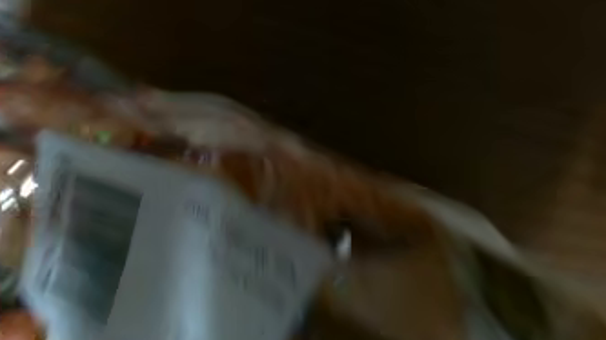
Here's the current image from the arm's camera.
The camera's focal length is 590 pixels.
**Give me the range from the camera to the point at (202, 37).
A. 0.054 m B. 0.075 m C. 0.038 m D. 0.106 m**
D.

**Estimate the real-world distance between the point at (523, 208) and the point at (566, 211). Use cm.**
0.9 cm

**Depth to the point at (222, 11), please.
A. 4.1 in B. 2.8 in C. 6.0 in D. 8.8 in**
A.

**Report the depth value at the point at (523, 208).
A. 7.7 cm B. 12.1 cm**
B.

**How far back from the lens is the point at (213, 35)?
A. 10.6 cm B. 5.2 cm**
A.

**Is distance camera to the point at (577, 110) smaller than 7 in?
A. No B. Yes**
B.

